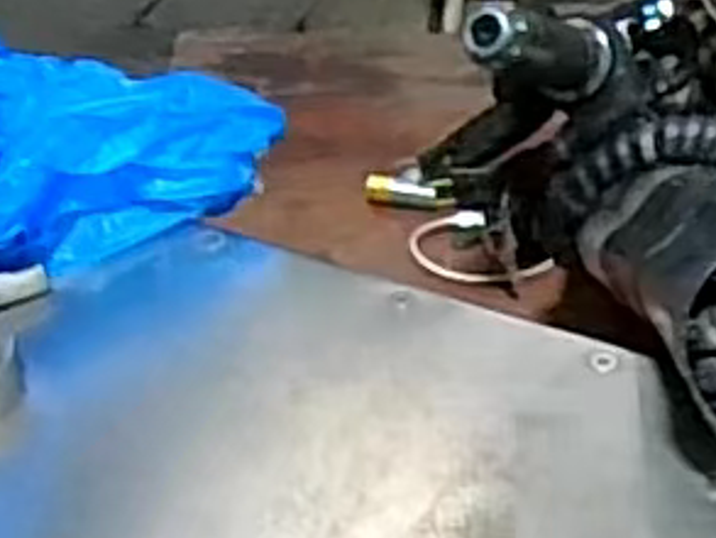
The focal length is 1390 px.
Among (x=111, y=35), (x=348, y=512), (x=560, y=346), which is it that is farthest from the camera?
(x=111, y=35)

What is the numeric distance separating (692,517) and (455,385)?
0.355ft

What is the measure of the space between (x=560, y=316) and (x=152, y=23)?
122.7 cm

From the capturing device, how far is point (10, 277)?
0.59m

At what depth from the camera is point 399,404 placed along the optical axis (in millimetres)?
538

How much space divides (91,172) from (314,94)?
0.49 meters

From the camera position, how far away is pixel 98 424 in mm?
617

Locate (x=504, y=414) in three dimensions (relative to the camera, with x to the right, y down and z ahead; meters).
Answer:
(0.055, 0.055, 0.527)

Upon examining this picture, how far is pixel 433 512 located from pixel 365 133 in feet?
1.91

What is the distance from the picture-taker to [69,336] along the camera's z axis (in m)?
0.61

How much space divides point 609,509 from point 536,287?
0.38 metres

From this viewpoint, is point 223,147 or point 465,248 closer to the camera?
point 223,147

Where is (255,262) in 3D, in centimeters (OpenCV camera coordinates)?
(-4.7, -0.3, 62.9)

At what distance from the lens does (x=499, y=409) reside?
529mm

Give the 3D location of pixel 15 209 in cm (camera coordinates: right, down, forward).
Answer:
(-14.4, -2.5, 57.7)

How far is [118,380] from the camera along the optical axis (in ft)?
2.04

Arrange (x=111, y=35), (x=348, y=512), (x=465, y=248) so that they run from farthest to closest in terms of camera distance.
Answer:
(x=111, y=35)
(x=465, y=248)
(x=348, y=512)

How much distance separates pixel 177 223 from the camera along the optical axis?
64.1cm

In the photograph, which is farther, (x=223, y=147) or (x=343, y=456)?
(x=223, y=147)

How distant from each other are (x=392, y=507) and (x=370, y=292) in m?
0.12

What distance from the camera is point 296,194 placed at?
0.99 meters

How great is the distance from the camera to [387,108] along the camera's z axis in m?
1.06
